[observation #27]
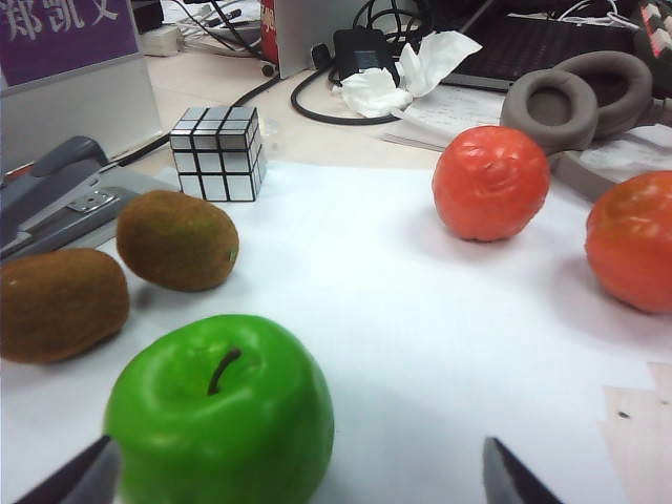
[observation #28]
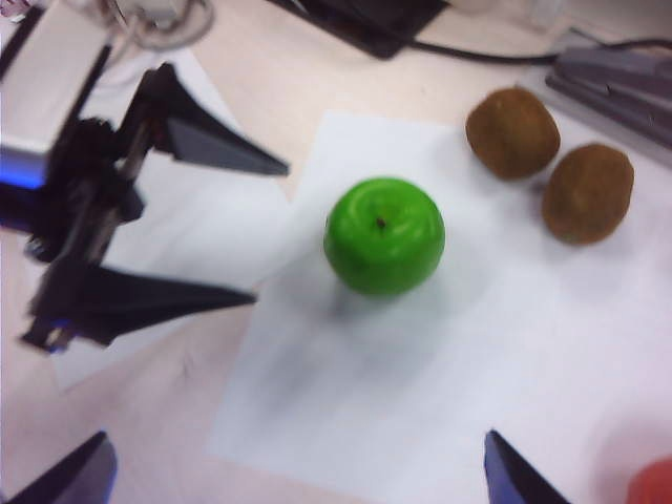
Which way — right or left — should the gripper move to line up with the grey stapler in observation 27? left
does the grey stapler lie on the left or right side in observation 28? right
